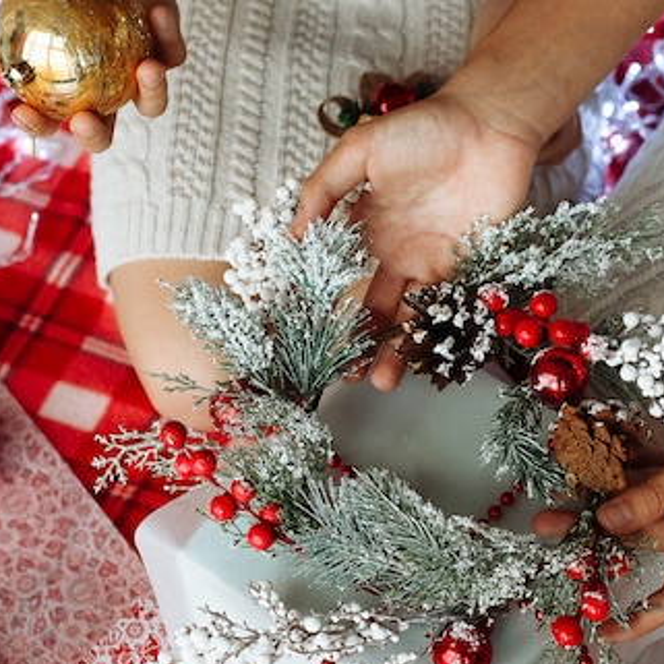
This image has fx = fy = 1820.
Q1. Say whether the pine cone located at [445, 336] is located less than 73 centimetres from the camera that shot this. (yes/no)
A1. no

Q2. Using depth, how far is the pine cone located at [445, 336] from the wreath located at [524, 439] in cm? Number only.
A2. 7.1

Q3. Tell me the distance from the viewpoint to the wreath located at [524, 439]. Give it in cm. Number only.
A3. 96.7

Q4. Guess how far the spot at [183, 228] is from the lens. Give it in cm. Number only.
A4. 112.0

